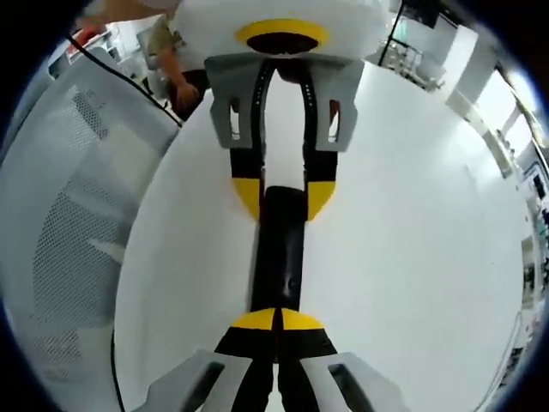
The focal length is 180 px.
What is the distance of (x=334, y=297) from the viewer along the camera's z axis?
14.8cm

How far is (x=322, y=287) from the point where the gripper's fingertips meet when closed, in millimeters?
39

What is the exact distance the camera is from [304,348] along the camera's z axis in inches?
2.58

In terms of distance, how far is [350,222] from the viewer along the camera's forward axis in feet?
0.570

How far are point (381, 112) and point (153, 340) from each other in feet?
1.583

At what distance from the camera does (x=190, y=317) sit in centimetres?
13.5

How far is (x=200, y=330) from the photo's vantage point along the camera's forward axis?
0.432ft

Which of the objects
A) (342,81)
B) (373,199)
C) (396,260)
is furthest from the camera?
(373,199)

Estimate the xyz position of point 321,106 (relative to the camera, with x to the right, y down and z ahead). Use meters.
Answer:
(0.028, -0.072, 0.094)

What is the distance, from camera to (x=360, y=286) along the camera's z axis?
151 mm

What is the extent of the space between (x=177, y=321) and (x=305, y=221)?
157 millimetres

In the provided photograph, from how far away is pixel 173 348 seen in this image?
0.398 ft

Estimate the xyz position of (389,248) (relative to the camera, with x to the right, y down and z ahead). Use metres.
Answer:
(0.120, 0.029, 0.165)

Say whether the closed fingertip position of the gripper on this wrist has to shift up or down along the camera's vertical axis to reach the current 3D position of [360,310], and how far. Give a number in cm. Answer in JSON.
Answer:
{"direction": "down", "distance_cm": 2.9}

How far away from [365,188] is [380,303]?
0.127 meters

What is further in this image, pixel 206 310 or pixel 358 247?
pixel 358 247

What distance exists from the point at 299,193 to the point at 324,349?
0.144 m

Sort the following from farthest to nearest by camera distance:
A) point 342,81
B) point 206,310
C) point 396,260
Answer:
point 396,260, point 206,310, point 342,81

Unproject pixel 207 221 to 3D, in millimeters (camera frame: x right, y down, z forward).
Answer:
(-67, 1, 168)

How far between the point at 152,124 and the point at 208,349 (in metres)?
0.275

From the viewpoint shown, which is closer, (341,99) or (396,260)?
(341,99)

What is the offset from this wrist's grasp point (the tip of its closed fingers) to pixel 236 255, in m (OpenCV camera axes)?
(-0.047, -0.025, 0.031)

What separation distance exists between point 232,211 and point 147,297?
12.8 centimetres

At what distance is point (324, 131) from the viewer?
0.109 meters

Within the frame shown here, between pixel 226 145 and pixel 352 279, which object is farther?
pixel 352 279

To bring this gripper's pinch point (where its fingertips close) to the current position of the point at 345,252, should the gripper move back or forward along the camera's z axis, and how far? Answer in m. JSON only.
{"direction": "forward", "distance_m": 0.035}

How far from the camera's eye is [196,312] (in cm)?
13.8
